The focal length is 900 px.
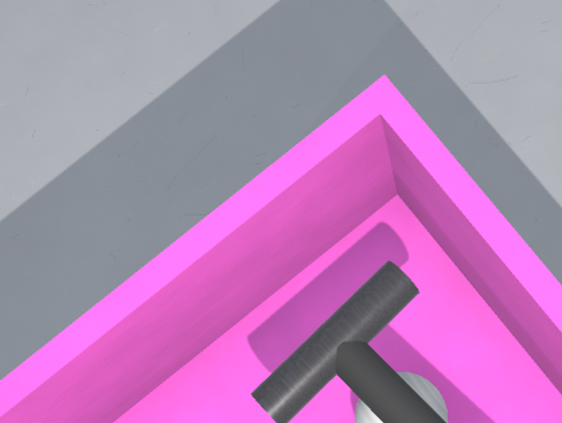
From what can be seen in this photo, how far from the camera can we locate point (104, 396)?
49.7 cm

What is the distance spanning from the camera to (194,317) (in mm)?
477

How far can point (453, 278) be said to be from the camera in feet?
1.876

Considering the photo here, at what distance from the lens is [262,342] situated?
23.08 inches

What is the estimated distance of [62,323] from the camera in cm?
61.3

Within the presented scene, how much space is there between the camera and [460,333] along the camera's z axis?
56.6cm

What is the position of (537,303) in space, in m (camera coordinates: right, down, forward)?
(0.103, 0.037, 0.354)

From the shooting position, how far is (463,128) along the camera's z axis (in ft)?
1.926

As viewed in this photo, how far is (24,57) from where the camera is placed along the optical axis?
644 millimetres

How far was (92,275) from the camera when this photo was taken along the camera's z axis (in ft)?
2.014

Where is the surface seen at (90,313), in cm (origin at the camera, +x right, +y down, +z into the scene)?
(-7.9, 4.2, 38.1)
